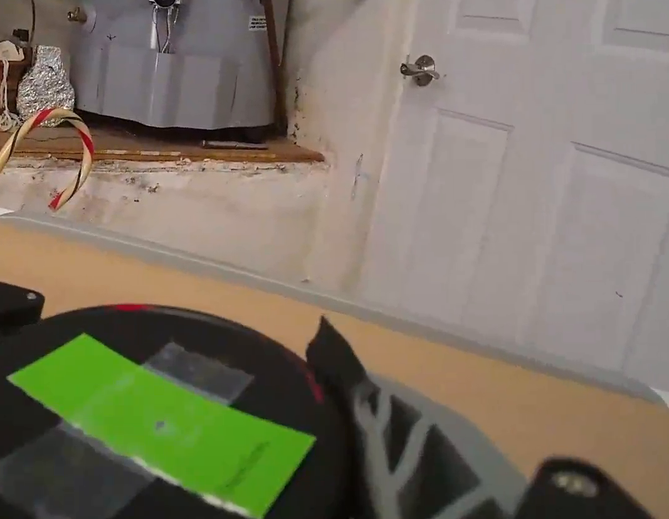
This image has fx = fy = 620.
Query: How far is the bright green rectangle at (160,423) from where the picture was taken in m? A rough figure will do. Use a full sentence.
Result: Measured from the camera, the bright green rectangle at (160,423) is 0.10 meters away.
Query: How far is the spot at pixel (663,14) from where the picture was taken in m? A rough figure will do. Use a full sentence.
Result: Measured from the camera, the spot at pixel (663,14) is 1.03 meters away.
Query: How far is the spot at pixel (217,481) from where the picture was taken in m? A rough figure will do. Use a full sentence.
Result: Measured from the camera, the spot at pixel (217,481) is 0.09 meters away.
